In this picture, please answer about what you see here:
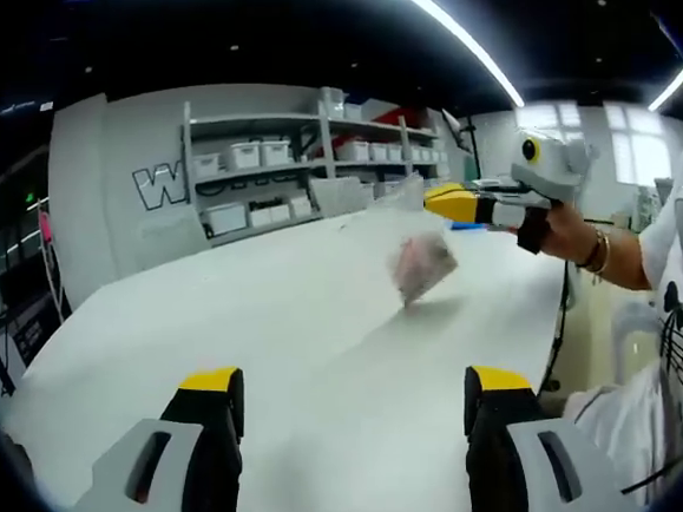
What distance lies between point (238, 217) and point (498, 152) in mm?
4992

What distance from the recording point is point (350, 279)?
40.5 cm

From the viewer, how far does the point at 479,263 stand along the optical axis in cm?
37.2

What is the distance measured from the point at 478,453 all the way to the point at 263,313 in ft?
1.004

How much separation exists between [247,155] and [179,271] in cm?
184.7

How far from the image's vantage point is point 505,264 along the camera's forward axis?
34.5 centimetres

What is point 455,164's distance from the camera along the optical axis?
4.657 metres

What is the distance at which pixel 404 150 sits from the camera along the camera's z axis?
12.071 feet

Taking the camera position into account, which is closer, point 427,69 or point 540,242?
point 540,242

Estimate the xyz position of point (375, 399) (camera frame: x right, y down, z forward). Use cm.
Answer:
(2.3, 9.9, 15.1)

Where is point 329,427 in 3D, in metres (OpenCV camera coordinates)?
(-0.009, 0.109, 0.131)

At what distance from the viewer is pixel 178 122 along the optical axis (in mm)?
2134

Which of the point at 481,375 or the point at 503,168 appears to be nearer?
the point at 481,375

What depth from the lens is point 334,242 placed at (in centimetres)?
73.6

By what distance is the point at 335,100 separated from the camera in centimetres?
275.1

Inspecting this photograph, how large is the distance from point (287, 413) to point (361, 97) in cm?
452.9

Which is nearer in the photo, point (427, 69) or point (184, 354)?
point (184, 354)
